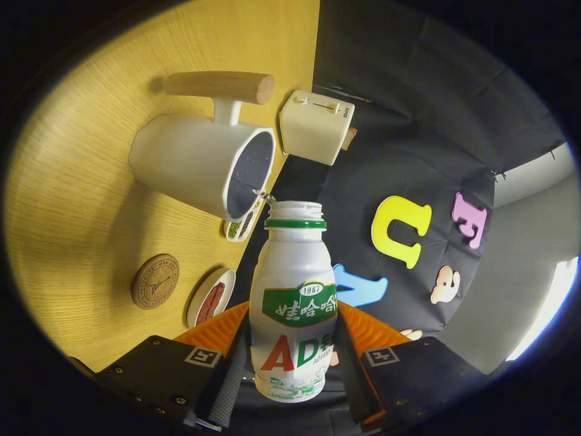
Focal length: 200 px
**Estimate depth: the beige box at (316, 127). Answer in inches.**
It's about 15.7 in away.

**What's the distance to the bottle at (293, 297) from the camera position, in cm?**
It's roughly 9.4 cm from the lens.

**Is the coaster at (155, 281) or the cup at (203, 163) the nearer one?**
The cup is the nearer one.

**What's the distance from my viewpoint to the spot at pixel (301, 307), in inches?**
Approximately 3.7 in.

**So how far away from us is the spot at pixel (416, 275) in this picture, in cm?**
72.3 cm from the camera.

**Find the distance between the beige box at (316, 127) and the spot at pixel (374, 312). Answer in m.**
Around 0.816 m, point to point.

